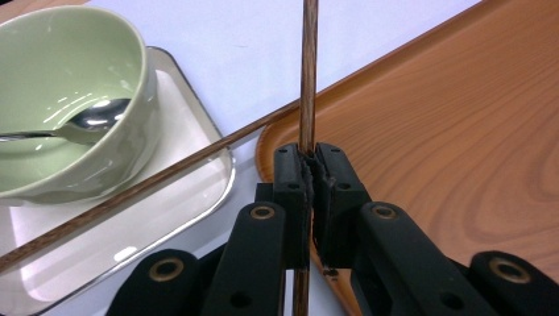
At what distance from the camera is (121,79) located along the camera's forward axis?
0.653 feet

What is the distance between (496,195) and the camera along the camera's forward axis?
6.42 inches

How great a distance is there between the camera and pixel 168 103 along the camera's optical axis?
0.705 ft

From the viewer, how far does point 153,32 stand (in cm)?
25.1

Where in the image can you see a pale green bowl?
(66,92)

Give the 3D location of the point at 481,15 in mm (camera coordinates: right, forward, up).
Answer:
(158, 222, 112)

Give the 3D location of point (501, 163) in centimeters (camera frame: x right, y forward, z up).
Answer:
(13.4, 17.1, -0.3)

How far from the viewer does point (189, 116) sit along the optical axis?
20.7 cm

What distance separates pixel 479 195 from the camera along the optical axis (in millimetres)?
164

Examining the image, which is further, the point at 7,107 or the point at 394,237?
the point at 7,107

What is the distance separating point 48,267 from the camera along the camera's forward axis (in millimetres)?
168

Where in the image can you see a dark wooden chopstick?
(306, 79)

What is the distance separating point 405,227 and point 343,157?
3.5 cm

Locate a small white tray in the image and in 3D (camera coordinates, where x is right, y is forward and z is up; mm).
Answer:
(190, 198), at (-56, 180, -25)

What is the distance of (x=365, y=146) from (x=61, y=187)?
0.164m

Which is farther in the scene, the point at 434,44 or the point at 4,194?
the point at 434,44

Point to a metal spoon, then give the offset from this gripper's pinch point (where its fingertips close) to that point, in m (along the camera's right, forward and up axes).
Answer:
[91,121], offset (-0.127, 0.065, 0.030)

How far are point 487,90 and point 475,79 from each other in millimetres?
11

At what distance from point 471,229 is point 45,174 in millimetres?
261

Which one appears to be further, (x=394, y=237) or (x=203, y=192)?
(x=203, y=192)

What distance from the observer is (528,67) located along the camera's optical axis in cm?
20.0
